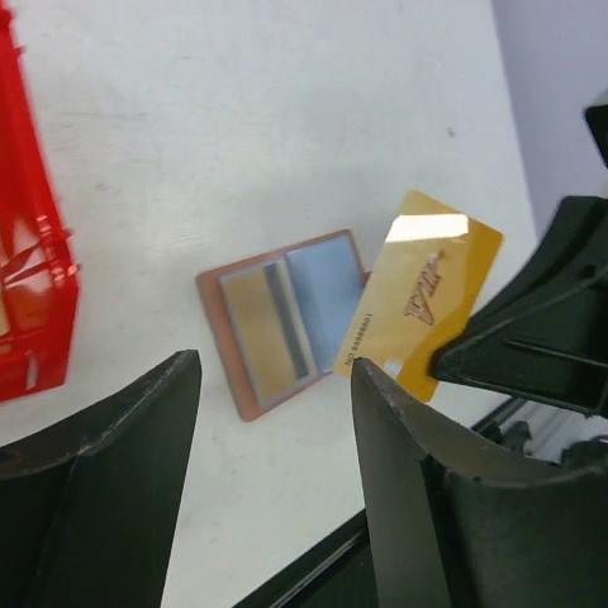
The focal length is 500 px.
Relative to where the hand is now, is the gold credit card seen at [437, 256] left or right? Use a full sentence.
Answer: Relative to the end effector, the gold credit card seen at [437, 256] falls on the right.
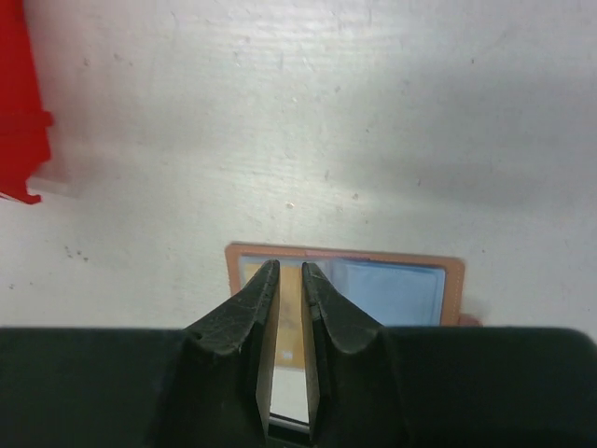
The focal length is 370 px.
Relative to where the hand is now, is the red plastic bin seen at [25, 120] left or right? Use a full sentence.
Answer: Relative to the end effector, the red plastic bin seen at [25, 120] falls on the left.
